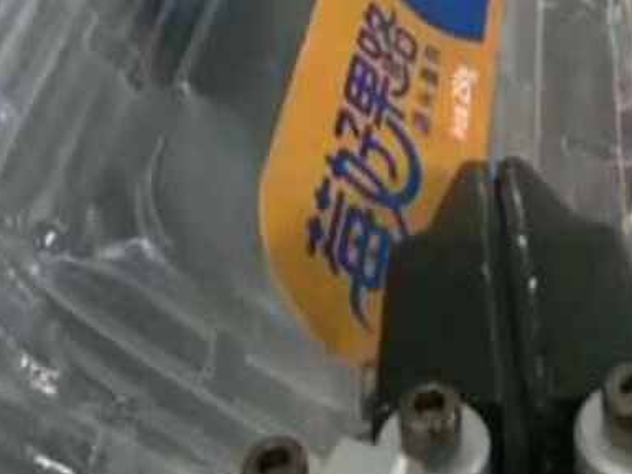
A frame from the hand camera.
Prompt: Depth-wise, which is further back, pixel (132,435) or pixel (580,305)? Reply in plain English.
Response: Pixel (132,435) is further.

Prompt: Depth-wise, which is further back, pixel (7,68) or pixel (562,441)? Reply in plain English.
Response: Pixel (7,68) is further.

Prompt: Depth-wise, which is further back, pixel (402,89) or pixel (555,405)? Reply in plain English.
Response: Pixel (402,89) is further.

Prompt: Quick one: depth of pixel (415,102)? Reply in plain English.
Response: Depth: 162 mm.

